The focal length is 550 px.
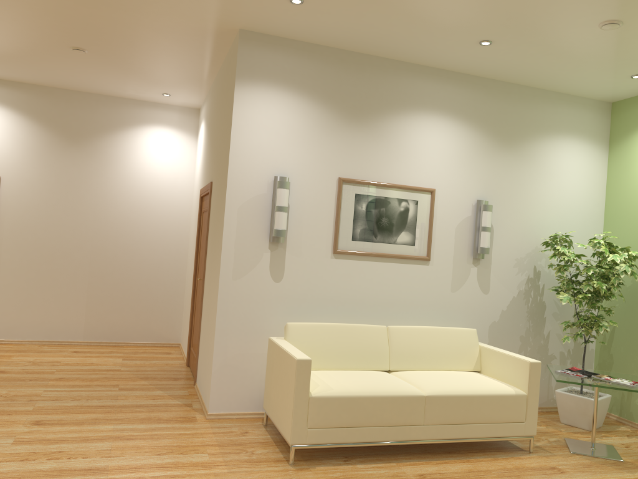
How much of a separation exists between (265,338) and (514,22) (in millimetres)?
3265

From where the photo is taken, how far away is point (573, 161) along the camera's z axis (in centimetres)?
588

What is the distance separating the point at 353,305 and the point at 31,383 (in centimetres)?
322

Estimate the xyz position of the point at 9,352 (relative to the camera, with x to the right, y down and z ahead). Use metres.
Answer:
(-3.70, 1.34, 6.61)

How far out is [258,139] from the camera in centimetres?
482

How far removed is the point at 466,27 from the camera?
4.38 meters

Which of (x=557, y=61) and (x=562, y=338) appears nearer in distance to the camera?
(x=557, y=61)

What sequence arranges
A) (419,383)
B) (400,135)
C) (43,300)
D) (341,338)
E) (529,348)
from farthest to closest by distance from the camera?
(43,300)
(529,348)
(400,135)
(341,338)
(419,383)

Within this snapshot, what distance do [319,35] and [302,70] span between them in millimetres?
339

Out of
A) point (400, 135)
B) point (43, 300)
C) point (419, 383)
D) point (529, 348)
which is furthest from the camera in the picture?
point (43, 300)

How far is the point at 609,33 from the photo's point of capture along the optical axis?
169 inches

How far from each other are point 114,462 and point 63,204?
4557 millimetres

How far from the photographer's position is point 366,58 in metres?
5.13

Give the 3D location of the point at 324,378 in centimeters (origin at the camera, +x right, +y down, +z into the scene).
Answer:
(5, 107, 425)

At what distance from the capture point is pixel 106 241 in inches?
293

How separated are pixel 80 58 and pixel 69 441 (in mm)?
3989

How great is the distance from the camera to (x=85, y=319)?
7.35 m

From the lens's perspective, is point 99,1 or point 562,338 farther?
point 562,338

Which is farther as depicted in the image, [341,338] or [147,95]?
[147,95]

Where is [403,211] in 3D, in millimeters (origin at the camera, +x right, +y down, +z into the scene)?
(803, -264, 5256)

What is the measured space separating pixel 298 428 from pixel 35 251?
16.3ft

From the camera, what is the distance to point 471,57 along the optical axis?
5.02m

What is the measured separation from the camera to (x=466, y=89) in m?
5.46
